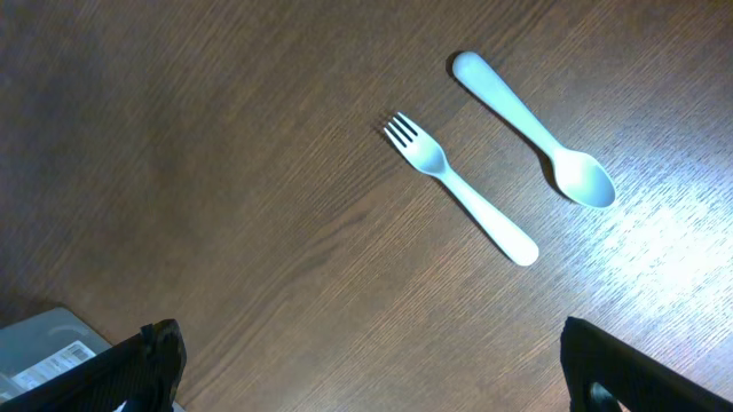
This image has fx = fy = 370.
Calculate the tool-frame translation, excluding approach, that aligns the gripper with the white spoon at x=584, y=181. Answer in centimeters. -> right by 16.8, then down by 3.0
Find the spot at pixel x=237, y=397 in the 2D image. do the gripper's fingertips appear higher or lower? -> higher
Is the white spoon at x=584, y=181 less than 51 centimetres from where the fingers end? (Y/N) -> Y
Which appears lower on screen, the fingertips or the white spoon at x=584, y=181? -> the fingertips
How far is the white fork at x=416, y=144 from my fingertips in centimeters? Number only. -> 21.6
